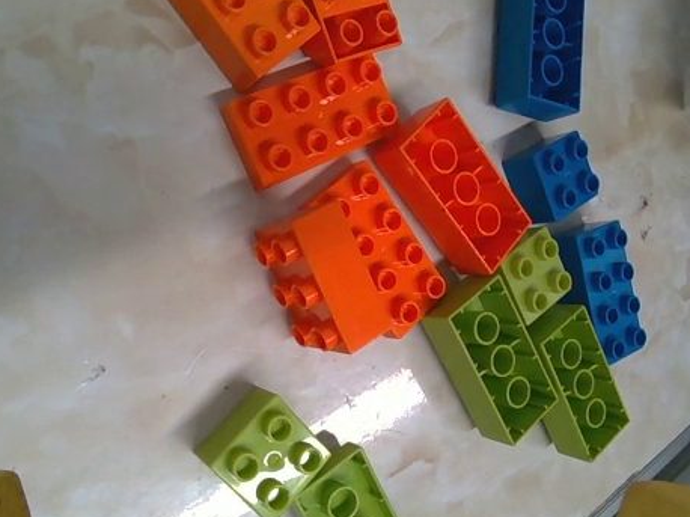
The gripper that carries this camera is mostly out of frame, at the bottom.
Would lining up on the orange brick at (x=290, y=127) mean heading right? nope
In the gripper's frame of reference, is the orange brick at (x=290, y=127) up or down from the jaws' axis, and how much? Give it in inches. up 1.3 inches
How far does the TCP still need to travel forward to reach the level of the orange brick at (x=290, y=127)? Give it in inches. 5.6 inches
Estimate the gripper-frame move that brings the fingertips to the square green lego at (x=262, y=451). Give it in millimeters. left 20 millimeters, down 61 millimeters and forward 82 millimeters
